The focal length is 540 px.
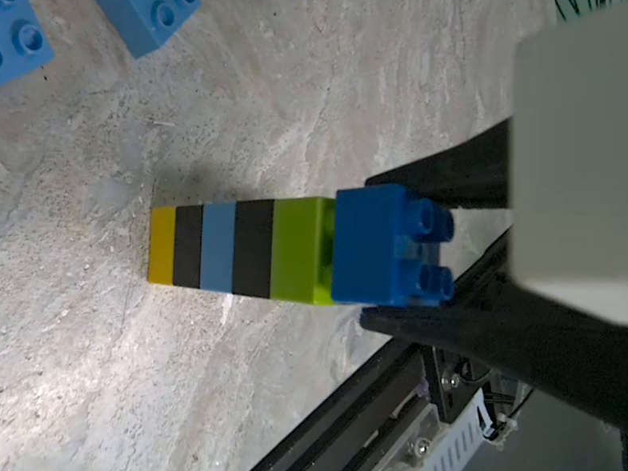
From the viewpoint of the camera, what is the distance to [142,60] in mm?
225

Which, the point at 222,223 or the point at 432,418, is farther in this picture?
the point at 432,418

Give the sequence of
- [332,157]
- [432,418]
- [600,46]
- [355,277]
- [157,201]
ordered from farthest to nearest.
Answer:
[432,418] → [332,157] → [157,201] → [355,277] → [600,46]

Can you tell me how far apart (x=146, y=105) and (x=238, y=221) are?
3.01 inches

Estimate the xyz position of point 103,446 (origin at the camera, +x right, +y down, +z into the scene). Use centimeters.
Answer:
(-8.8, 8.3, 21.2)

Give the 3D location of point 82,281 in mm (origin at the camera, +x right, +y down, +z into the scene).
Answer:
(-94, 18, 204)

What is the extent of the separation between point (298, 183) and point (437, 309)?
14.7cm

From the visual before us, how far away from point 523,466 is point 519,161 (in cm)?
53.3

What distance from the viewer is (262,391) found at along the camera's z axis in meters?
0.285

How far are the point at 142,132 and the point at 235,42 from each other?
0.073 meters

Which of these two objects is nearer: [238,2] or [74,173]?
[74,173]

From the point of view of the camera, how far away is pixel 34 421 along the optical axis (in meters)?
0.188

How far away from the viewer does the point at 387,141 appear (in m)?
0.374

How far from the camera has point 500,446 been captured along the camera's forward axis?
19.64 inches

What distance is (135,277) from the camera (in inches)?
8.79

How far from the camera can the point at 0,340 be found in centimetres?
17.8

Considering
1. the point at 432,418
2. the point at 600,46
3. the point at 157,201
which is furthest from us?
the point at 432,418

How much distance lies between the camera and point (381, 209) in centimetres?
16.3

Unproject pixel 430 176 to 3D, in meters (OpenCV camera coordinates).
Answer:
(0.033, -0.017, 0.179)

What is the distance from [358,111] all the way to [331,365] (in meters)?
0.146

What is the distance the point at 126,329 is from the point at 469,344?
0.441ft

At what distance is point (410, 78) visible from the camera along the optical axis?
0.395 m

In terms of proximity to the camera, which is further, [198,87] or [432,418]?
[432,418]
